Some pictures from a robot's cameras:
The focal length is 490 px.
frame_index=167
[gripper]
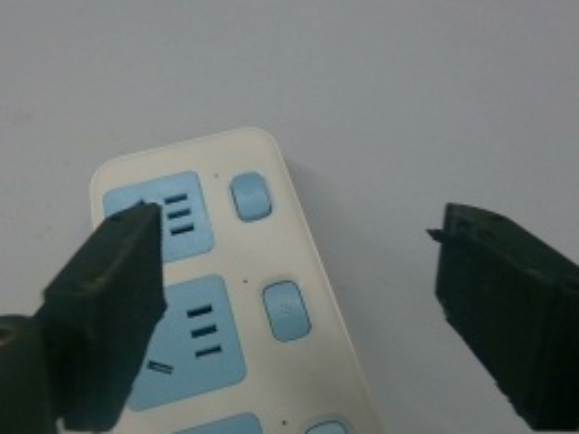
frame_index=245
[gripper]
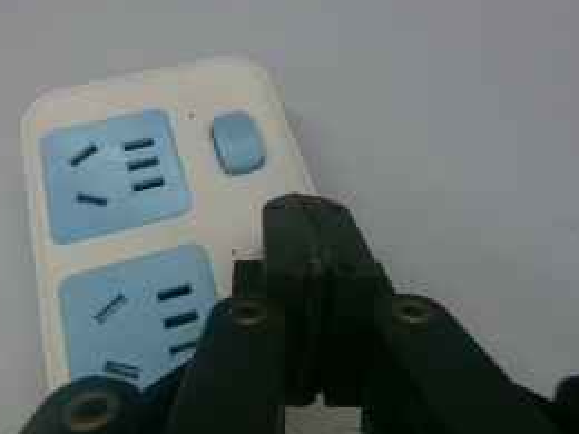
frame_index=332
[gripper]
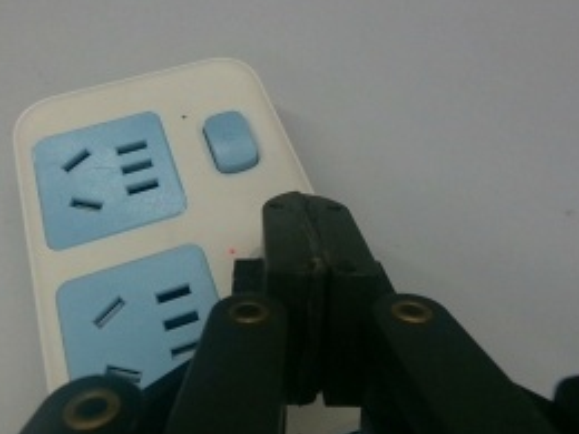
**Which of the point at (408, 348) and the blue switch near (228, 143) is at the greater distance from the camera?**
The blue switch near (228, 143).

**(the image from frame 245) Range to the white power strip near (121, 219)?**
12 cm.

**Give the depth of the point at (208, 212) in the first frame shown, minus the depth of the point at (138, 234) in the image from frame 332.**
5 cm.

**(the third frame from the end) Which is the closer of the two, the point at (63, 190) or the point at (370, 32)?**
The point at (63, 190).

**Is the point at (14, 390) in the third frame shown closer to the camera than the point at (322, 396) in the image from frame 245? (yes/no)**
No.

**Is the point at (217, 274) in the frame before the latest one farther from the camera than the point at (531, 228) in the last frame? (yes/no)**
No.

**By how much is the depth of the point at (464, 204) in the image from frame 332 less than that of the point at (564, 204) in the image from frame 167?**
4 cm.

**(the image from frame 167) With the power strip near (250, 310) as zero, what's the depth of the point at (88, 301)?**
-8 cm.

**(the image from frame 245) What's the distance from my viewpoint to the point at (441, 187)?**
16 cm.

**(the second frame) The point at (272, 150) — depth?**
13 cm.

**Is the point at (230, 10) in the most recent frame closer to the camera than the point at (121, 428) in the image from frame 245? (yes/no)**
No.

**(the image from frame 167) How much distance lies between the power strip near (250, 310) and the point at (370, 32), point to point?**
18 cm.

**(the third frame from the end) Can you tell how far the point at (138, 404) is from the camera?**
13 cm.

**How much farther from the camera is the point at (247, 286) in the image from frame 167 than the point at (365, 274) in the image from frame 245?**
7 cm.

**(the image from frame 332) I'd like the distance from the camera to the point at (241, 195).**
12 cm.

